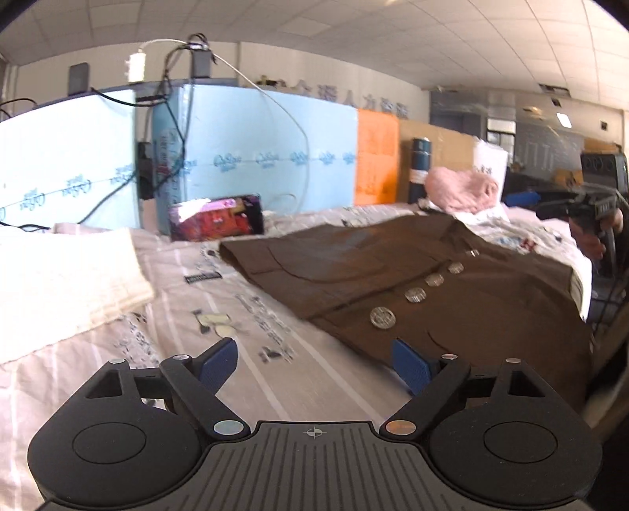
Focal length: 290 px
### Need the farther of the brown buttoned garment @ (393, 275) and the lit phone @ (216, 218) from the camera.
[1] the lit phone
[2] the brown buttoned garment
1

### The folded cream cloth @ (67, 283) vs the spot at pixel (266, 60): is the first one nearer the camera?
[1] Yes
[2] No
1

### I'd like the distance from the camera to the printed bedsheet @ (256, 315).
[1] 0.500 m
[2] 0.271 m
2

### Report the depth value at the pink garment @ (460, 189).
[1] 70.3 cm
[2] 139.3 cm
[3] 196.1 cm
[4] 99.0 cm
1

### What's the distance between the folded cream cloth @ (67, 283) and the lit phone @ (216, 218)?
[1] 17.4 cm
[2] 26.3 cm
2

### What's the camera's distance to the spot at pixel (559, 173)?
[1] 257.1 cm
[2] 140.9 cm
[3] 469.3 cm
3

